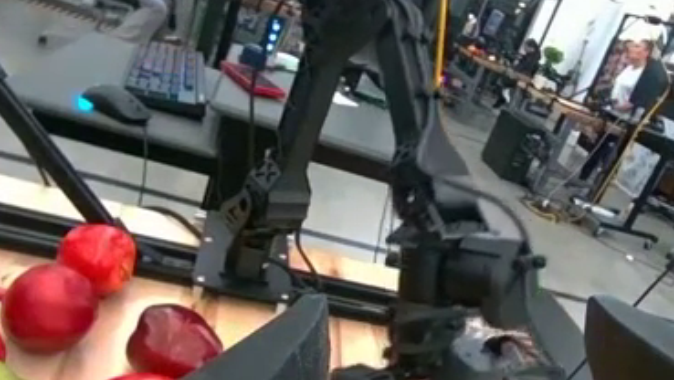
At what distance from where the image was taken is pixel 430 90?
570mm

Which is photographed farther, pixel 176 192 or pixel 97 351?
pixel 176 192

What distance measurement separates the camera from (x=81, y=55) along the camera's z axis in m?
1.280

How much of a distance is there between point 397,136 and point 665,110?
4.527 meters

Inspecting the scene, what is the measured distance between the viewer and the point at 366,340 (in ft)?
2.556

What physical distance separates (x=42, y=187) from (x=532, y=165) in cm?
474.2

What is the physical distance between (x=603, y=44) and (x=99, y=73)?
17.326ft

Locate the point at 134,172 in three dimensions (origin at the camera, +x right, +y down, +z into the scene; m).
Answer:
(-0.342, -0.028, 1.066)

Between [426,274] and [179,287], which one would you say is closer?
[426,274]

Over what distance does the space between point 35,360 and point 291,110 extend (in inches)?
14.26

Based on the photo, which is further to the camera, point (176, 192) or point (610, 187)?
point (610, 187)

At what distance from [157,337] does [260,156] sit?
555 millimetres

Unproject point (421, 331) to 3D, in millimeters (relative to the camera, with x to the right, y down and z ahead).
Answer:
(76, 126, 516)

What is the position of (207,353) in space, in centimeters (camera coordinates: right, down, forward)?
(-12.3, 15.9, 58.6)

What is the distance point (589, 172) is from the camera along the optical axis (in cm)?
486.6

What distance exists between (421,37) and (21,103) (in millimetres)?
435

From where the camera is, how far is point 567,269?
3.687 meters

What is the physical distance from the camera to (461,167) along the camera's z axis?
56.1 cm

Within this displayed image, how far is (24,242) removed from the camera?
2.397 ft

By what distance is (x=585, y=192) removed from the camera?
4.831 metres

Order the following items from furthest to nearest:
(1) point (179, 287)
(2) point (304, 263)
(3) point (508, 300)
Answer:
(2) point (304, 263) > (1) point (179, 287) > (3) point (508, 300)

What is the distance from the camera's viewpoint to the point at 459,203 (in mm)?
536

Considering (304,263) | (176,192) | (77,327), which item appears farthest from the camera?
(176,192)
